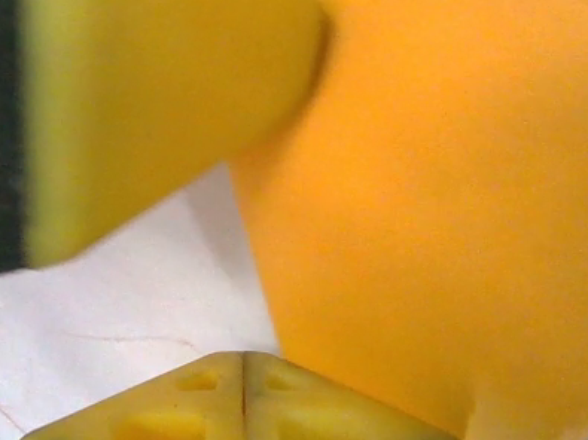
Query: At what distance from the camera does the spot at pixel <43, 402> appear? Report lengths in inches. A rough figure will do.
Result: Around 6 in.
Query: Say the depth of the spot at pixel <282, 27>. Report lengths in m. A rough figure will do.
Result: Around 0.06 m.
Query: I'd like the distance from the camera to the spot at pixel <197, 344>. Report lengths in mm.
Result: Around 110 mm.
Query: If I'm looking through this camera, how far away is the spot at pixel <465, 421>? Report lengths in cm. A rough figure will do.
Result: Around 8 cm.
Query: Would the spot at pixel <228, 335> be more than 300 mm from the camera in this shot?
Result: No.
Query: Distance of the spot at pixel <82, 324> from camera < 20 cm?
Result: Yes.
